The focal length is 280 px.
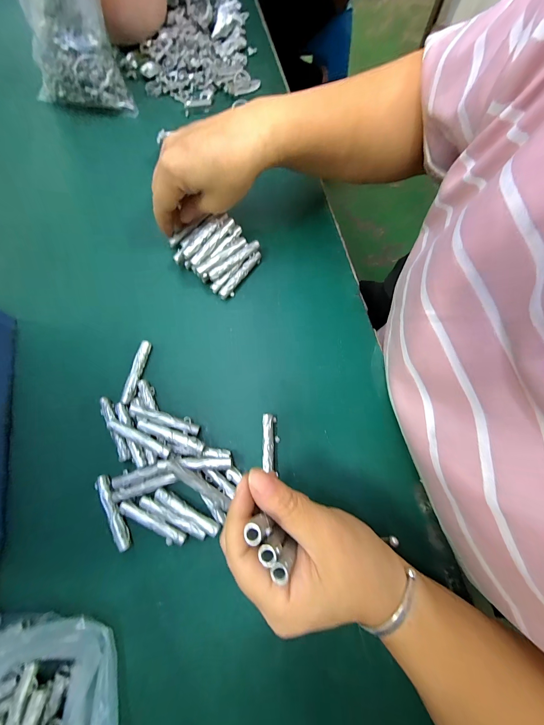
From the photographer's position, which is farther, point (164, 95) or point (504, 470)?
point (164, 95)

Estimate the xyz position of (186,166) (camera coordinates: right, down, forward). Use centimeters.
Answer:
(-6.8, -15.8, 22.5)

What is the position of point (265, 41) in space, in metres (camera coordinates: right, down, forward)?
(-0.009, -0.451, 0.395)

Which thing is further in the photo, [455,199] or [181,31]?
[181,31]

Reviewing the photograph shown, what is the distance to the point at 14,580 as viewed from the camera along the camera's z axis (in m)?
0.22

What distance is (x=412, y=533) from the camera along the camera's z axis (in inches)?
9.12

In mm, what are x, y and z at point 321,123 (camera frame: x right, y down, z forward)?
(41, -196, 230)

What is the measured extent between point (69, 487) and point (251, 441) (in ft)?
0.56

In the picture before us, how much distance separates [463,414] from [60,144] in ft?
1.74

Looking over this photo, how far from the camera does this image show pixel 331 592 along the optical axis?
0.484 feet

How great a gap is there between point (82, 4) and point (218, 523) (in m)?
0.54

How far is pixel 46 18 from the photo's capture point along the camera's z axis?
1.017 feet

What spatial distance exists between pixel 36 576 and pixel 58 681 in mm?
71

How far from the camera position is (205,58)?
0.38 meters

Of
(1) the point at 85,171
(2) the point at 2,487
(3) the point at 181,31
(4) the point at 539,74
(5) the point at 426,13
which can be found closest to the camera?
(4) the point at 539,74

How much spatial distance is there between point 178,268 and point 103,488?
0.22 meters

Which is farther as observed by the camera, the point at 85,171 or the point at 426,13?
the point at 426,13

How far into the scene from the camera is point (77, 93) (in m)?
0.35

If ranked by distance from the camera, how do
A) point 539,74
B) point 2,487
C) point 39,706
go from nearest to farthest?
point 539,74
point 39,706
point 2,487

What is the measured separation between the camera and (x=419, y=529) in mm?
233

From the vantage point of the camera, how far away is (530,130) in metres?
0.15

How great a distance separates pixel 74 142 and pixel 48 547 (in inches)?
17.96

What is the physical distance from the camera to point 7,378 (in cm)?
26.6
